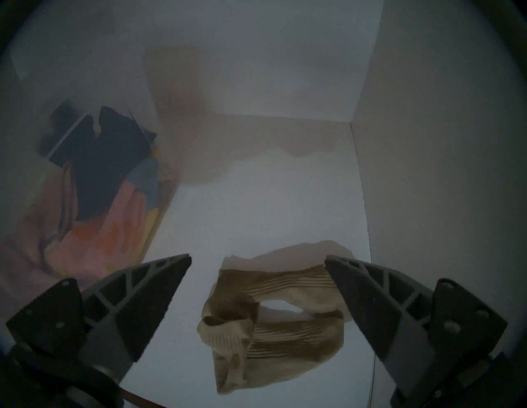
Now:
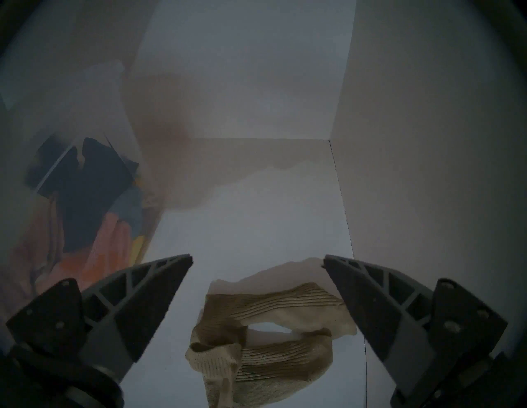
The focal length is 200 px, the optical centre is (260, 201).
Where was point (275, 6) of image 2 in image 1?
out of view
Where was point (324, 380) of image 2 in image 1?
[332, 363]
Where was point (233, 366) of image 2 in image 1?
[245, 342]
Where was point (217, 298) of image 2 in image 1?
[230, 273]
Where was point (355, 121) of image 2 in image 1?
[381, 103]
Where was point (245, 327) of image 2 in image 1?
[257, 304]
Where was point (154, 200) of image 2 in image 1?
[170, 173]
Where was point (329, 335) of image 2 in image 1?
[341, 317]
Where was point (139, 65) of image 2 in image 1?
[160, 36]
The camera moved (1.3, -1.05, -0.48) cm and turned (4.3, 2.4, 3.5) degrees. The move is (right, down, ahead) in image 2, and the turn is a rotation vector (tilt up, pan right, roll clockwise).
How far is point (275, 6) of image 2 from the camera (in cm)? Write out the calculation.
Match in image 1: out of view, so can't triangulate
Depth ~ 26.1 cm
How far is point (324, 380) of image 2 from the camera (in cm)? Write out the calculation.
Match in image 1: (332, 363)
Lens distortion: too large to triangulate
Depth ~ 19.6 cm
